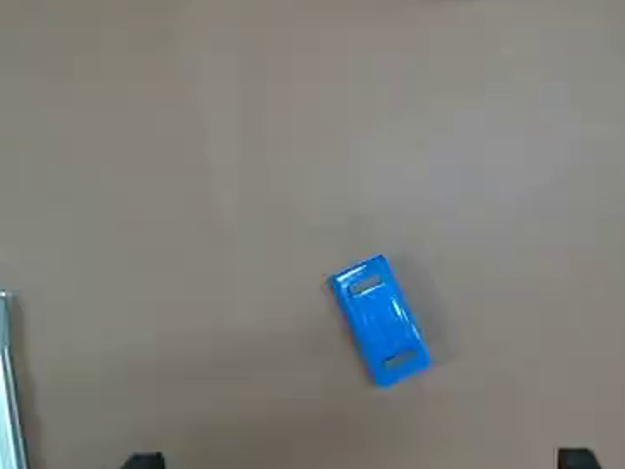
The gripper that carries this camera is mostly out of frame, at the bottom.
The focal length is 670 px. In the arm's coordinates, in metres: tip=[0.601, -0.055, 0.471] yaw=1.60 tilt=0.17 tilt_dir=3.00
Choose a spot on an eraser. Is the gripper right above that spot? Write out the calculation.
Eraser: pixel (377, 320)
Spot straight below the gripper: (383, 308)
Offset right in the image ≈ -0.005 m
Offset up in the image ≈ -0.011 m
Image right, in the arm's axes = (cos(yaw), sin(yaw)) = (cos(1.60), sin(1.60)) = (-0.029, 1.000)
Image up, in the arm's axes = (-sin(yaw), cos(yaw)) = (-1.000, -0.029)
Move = offset right · image right + offset up · image up = -0.005 · (-0.029, 1.000) + (-0.011) · (-1.000, -0.029) = (0.011, -0.005) m
New position = tip + move = (0.601, -0.055) + (0.011, -0.005) = (0.612, -0.060) m
Length of the move = √(0.011² + (-0.005)²) = 0.012 m
Lined up (within 0.02 m)? 0.012 < 0.02, so yes
